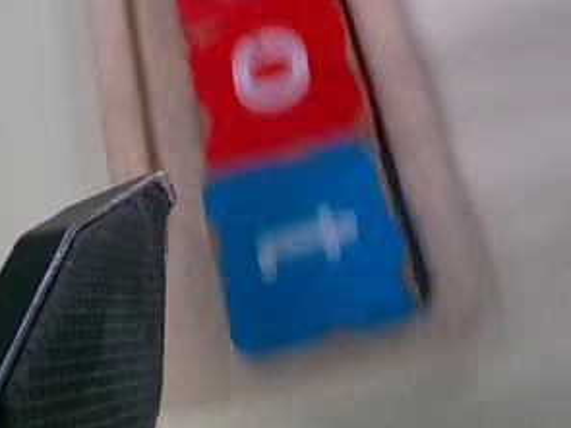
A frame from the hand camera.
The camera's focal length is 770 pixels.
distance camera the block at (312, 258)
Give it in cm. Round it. 12 cm
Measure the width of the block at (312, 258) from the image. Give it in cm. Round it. 3 cm
